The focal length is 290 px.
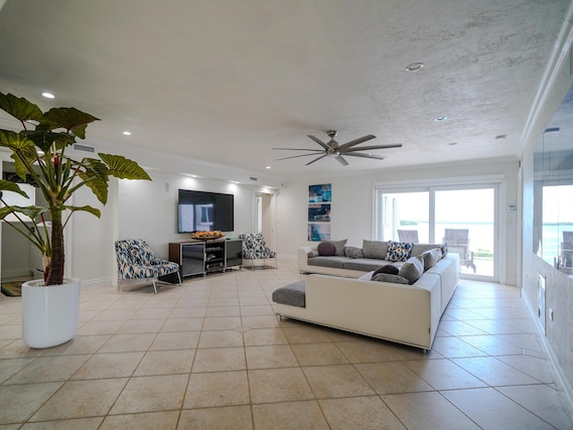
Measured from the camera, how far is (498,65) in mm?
2570

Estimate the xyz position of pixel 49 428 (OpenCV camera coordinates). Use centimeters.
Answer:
(-144, 130, 171)

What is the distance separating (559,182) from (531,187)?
1697 millimetres

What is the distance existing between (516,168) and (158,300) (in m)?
7.16

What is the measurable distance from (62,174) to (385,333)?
368 centimetres

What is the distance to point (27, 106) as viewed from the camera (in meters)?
2.31

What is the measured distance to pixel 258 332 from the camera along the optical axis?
3260 millimetres

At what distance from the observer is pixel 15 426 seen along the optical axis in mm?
1721

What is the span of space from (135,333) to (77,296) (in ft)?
2.38

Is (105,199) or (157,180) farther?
(157,180)

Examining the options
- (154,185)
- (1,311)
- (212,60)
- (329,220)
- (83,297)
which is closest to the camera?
(212,60)

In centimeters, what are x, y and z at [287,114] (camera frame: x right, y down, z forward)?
(0, -124, 360)

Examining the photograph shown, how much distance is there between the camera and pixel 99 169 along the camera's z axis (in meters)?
2.83

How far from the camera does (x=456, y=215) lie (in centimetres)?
674

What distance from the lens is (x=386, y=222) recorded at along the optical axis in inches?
307

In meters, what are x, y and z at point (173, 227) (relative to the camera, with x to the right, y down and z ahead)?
(-2.50, 0.27, 6.33)

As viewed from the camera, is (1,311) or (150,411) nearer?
(150,411)

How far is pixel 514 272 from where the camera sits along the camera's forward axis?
612cm

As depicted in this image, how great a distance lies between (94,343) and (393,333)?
302 cm

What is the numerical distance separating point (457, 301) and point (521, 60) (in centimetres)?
353

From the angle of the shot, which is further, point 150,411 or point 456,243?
point 456,243

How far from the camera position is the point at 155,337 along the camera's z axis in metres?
3.07

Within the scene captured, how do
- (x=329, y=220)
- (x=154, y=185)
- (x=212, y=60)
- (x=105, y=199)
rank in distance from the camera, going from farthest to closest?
(x=329, y=220)
(x=154, y=185)
(x=105, y=199)
(x=212, y=60)
